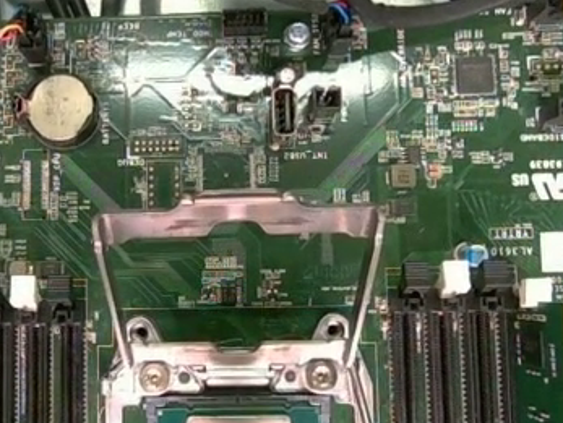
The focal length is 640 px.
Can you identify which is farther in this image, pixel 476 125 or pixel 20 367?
pixel 476 125

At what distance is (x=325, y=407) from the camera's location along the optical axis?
18.0 cm

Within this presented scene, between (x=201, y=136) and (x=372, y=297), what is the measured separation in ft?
0.22

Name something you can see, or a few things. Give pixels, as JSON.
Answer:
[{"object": "cpu cover", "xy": [236, 221]}]

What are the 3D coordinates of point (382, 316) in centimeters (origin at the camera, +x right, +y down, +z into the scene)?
(2.8, 3.0, 18.8)

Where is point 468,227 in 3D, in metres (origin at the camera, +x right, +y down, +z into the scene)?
(0.053, 0.005, 0.194)

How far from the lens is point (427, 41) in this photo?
20.0 centimetres

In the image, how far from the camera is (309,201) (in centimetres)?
19.2

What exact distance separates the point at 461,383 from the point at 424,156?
6.6cm

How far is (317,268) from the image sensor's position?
189 mm

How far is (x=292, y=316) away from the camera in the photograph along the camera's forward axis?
0.19m

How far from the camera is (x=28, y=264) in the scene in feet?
0.59

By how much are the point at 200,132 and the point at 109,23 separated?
4.5 cm

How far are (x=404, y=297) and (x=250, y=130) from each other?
65 millimetres

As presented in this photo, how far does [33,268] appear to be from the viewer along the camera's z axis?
18.1cm

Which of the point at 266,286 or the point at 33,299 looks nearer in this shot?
the point at 33,299

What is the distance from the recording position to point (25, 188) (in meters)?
0.18
